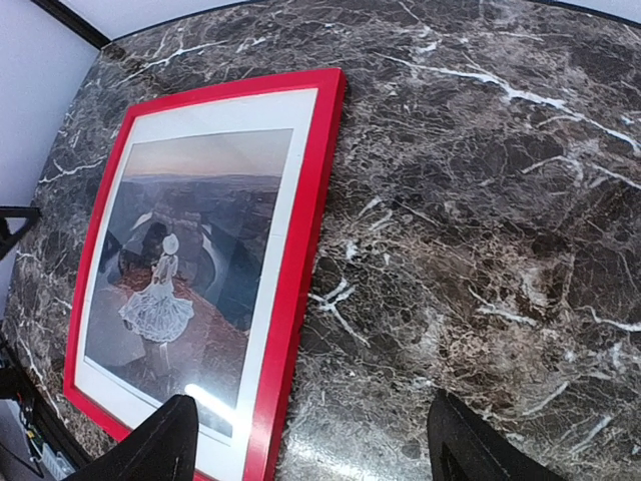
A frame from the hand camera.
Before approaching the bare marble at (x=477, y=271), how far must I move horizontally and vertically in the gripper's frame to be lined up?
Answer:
Right: 12.5 cm, down: 3.6 cm
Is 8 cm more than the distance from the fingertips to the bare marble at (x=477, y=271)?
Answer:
No
